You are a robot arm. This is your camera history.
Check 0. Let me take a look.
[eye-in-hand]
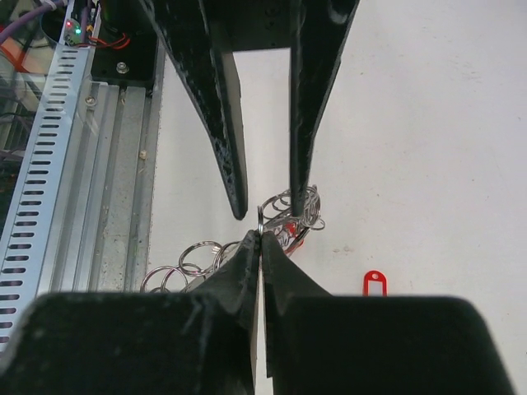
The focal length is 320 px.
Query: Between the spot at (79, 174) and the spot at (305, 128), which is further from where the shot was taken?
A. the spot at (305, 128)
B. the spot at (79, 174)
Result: B. the spot at (79, 174)
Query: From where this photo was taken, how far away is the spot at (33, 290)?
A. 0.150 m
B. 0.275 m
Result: B. 0.275 m
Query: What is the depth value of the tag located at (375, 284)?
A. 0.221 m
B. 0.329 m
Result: B. 0.329 m
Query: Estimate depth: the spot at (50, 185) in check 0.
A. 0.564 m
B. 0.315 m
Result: B. 0.315 m
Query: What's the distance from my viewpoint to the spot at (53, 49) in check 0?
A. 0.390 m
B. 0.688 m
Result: A. 0.390 m
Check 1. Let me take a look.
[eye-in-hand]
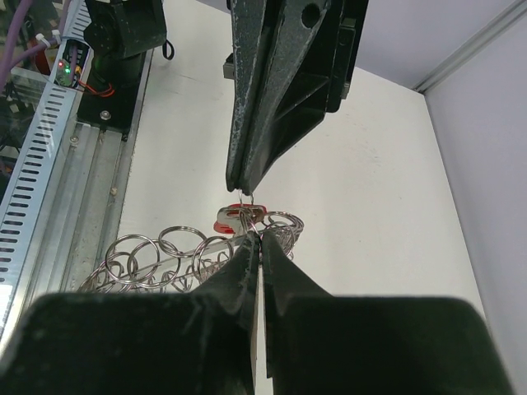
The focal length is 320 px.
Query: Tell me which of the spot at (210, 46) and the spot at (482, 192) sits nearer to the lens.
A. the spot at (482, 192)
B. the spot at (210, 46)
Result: B. the spot at (210, 46)
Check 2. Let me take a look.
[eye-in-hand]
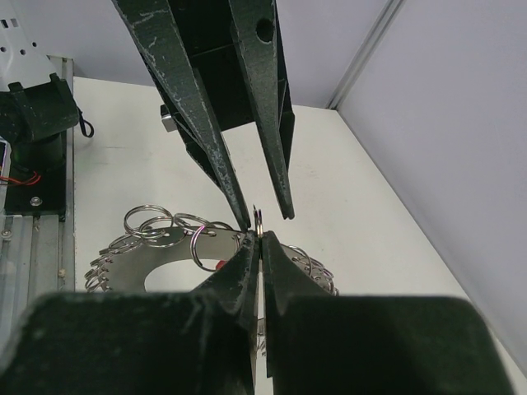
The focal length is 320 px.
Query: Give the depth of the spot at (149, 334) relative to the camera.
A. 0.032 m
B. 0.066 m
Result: A. 0.032 m
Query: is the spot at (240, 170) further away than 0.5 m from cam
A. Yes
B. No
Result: A. Yes
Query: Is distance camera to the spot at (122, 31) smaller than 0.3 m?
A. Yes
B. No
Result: B. No
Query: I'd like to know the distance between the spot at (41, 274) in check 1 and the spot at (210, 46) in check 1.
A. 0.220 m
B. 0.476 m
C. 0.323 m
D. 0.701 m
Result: B. 0.476 m
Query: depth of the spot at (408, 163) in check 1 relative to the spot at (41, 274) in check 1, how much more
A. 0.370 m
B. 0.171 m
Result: A. 0.370 m
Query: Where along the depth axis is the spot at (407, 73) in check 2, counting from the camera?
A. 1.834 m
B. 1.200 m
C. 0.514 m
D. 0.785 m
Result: D. 0.785 m
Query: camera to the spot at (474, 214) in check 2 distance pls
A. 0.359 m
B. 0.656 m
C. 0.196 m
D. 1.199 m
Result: B. 0.656 m
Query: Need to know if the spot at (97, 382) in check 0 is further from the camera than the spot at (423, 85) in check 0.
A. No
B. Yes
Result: A. No
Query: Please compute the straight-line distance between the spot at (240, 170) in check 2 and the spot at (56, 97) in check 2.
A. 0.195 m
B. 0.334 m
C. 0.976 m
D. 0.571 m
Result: B. 0.334 m
